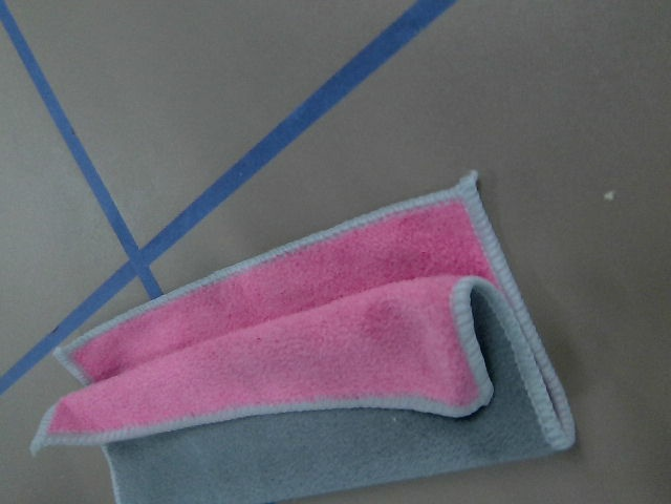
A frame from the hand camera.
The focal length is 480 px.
Prompt: If you stretched a string from the point at (108, 159) straight to the point at (452, 487), how long would it be?
Response: about 0.237 m

Prompt: What's the camera's distance to the point at (280, 249)?
Response: about 0.220 m

Prompt: The point at (452, 487): less than 0.082 m from camera? Reply YES or NO.
Response: NO

Prompt: For this image, determine the depth of the point at (370, 100).
Response: about 0.194 m

Prompt: Is the point at (300, 105) in front of the point at (108, 159), as seen from the camera? Reply YES or NO.
Response: YES

